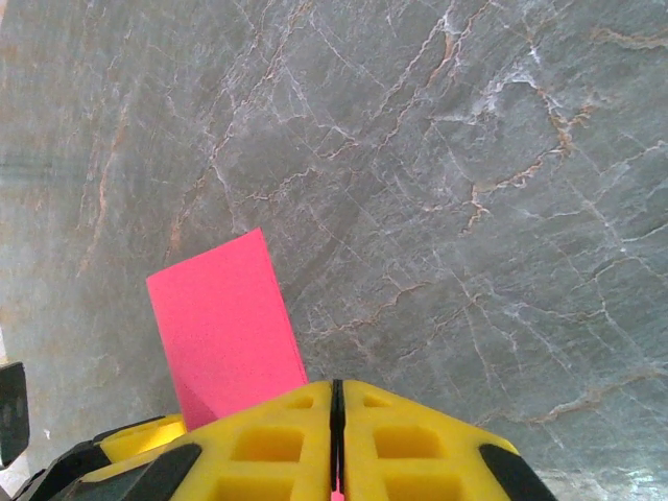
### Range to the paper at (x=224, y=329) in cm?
22.5

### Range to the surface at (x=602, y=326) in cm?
11.4

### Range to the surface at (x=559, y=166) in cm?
11.7

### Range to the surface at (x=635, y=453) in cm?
11.2

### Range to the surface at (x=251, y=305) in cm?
21.1

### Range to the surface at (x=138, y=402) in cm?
31.6

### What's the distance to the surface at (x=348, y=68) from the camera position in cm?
16.0

